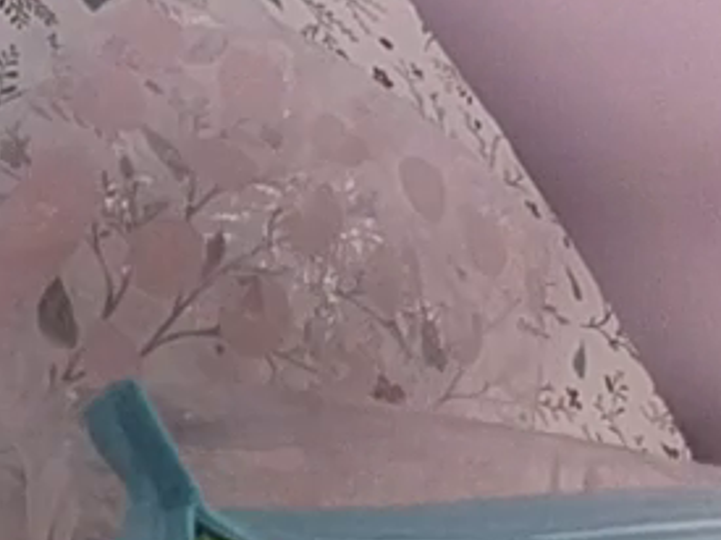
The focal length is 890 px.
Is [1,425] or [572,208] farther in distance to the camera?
[572,208]

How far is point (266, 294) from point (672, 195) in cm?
36.4

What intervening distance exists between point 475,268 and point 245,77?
0.161m

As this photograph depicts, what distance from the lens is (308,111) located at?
43.3 cm

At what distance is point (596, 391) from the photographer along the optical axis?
0.520 m

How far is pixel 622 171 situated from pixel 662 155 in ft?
0.102

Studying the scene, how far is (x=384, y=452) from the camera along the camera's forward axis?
34.6 centimetres

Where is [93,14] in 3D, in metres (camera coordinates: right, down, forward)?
(-0.110, -0.109, 0.354)

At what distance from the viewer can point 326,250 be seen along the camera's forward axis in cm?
38.9

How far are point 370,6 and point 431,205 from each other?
0.491 ft

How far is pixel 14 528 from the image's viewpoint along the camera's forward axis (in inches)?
8.93

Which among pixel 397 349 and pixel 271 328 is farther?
pixel 397 349

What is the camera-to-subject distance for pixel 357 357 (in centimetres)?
37.1

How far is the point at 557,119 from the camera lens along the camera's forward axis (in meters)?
0.623

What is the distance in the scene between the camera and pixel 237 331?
0.327 m

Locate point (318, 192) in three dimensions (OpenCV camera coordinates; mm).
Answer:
(-19, -35, 406)

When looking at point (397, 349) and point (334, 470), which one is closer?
point (334, 470)

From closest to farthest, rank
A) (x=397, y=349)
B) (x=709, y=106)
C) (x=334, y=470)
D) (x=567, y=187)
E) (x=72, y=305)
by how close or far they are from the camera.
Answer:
(x=72, y=305) < (x=334, y=470) < (x=397, y=349) < (x=709, y=106) < (x=567, y=187)

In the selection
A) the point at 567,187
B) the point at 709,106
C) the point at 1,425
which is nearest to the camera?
the point at 1,425

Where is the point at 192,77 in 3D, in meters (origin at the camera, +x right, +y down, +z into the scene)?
(-0.072, -0.085, 0.381)

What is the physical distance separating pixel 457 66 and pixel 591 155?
116mm

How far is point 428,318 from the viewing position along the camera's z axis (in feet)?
1.384

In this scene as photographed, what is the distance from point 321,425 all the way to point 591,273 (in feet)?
1.199
